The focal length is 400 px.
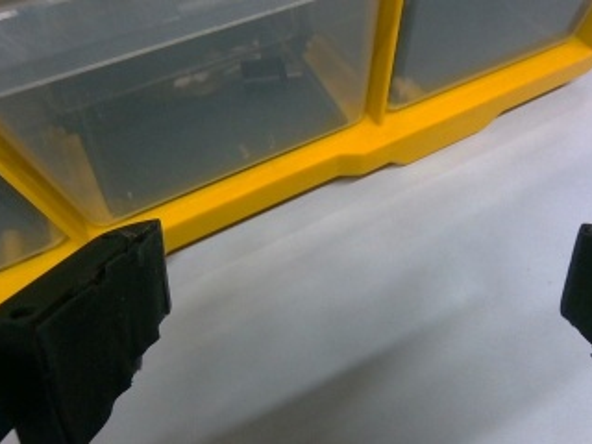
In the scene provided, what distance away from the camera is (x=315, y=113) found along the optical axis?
149mm

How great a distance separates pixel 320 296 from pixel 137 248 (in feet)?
0.297

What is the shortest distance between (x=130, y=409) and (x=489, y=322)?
133 mm

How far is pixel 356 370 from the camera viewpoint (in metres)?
0.142

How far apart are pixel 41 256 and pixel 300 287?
9.1 cm

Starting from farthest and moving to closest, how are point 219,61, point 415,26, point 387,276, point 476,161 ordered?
point 476,161
point 387,276
point 415,26
point 219,61

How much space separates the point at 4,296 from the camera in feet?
0.453

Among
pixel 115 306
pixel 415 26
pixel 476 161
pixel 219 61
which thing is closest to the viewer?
pixel 115 306

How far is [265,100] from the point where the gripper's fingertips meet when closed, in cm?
5.9

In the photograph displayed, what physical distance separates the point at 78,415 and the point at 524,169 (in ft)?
0.629

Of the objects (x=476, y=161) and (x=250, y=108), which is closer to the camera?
(x=250, y=108)

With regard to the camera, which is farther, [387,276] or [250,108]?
[387,276]

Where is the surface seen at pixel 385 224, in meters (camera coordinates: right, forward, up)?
(0.039, 0.171, -0.001)

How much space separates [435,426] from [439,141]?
0.391 feet

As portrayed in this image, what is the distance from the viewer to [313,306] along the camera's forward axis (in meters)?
0.155

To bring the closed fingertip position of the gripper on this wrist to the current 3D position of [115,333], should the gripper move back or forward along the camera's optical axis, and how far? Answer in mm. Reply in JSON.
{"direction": "back", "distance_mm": 39}

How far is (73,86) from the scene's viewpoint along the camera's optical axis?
0.101 m

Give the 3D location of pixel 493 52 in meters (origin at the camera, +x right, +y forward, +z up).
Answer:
(0.085, 0.166, 0.073)

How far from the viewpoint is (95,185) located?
5.14 inches

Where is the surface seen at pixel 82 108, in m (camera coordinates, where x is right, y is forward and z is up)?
(-0.055, 0.108, 0.029)

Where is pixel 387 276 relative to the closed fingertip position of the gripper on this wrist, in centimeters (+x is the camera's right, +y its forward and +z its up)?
(1.8, 4.7, -1.4)

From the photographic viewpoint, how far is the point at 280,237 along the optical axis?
0.561ft

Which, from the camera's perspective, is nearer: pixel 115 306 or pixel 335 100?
pixel 115 306

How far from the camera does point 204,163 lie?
0.145 metres

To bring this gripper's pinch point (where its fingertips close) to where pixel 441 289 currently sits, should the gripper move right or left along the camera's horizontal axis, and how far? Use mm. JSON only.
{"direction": "right", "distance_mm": 39}

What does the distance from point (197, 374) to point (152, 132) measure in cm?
8.4

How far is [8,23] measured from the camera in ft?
0.268
